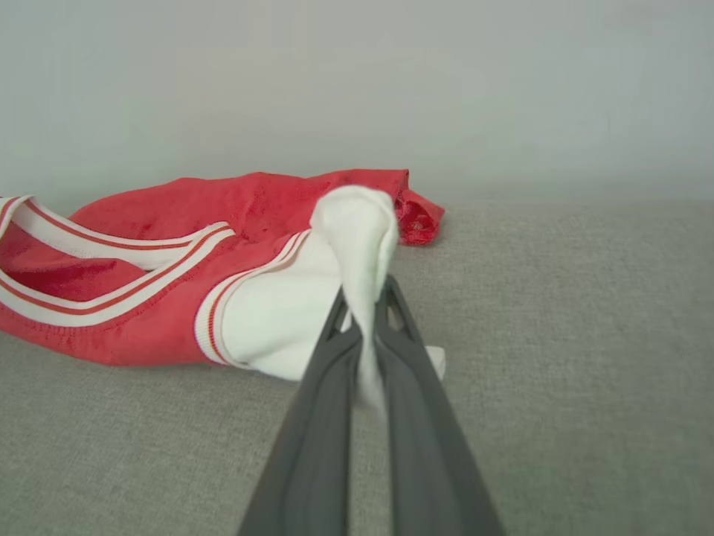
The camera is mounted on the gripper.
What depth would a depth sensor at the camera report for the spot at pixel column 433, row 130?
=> 0.390 meters
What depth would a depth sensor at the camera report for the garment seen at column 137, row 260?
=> 0.245 meters
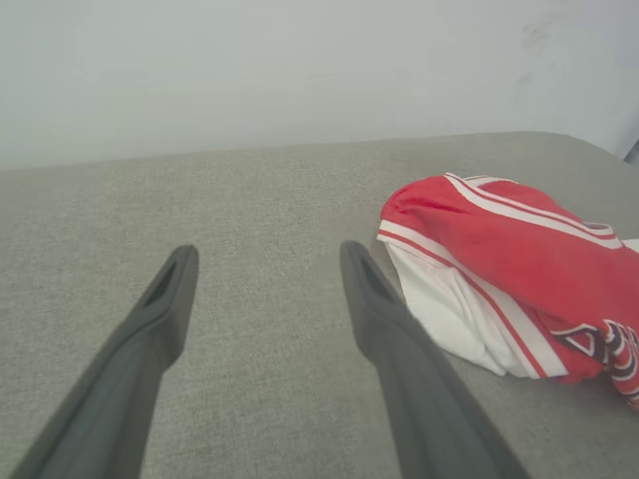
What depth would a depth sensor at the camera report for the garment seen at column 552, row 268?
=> 0.225 meters
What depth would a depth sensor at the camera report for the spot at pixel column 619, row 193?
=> 0.461 meters
